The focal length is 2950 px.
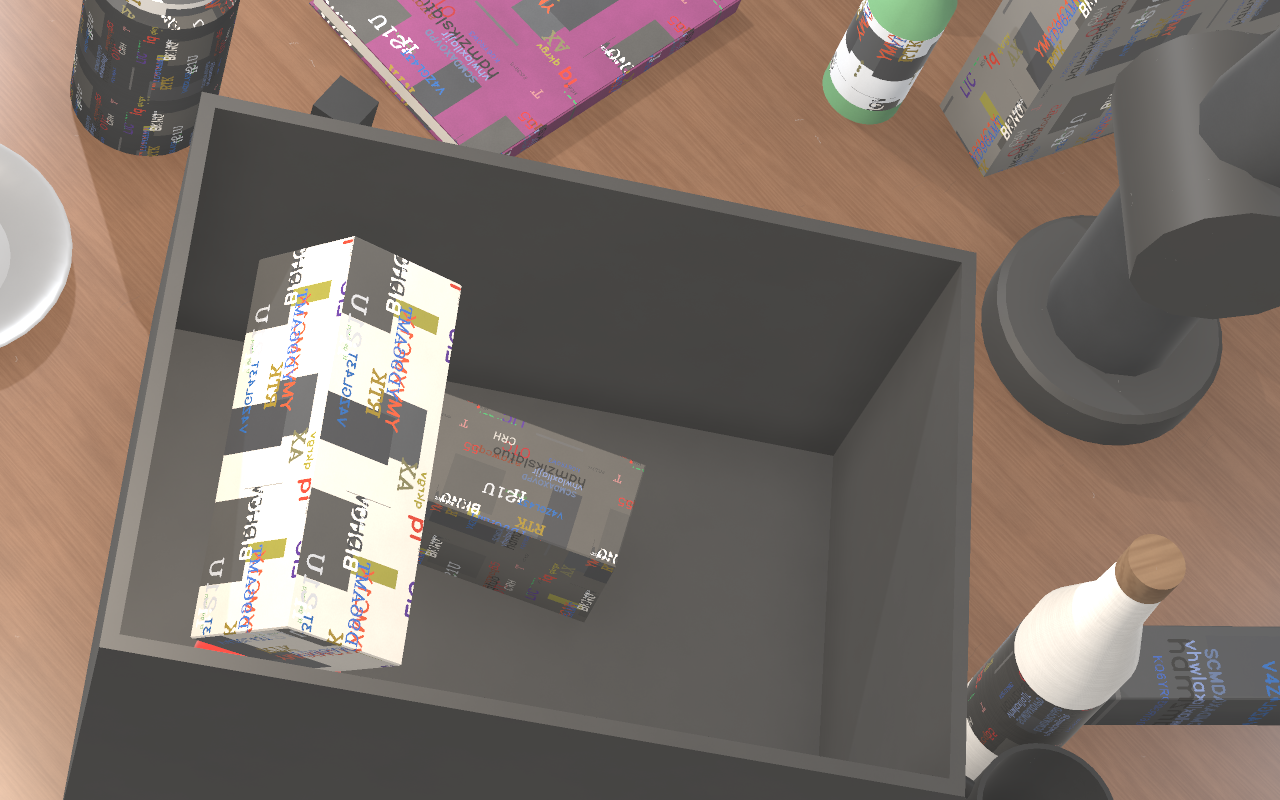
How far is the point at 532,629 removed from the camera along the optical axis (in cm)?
158.8

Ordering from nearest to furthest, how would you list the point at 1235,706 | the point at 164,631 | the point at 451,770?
the point at 451,770
the point at 164,631
the point at 1235,706

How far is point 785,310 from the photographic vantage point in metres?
1.557

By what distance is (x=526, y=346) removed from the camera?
1609mm

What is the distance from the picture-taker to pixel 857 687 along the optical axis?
5.070 ft

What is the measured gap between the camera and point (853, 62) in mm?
1774

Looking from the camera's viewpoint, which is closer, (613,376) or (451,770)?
(451,770)

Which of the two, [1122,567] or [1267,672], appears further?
[1267,672]

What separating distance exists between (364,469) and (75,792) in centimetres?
21.5

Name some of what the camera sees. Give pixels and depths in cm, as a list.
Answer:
- box (328,459): 139.5 cm

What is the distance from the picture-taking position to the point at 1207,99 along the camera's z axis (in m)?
1.573

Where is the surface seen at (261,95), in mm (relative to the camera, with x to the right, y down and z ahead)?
(-220, -177, 1712)

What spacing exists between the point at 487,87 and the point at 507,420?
0.262 metres

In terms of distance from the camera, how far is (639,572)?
162.1cm

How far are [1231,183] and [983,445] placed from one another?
24.7 centimetres

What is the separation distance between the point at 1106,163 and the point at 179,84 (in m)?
0.593

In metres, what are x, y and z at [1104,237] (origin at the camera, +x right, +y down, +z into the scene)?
(0.262, -0.092, 1.662)

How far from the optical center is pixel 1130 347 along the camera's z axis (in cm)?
169.8
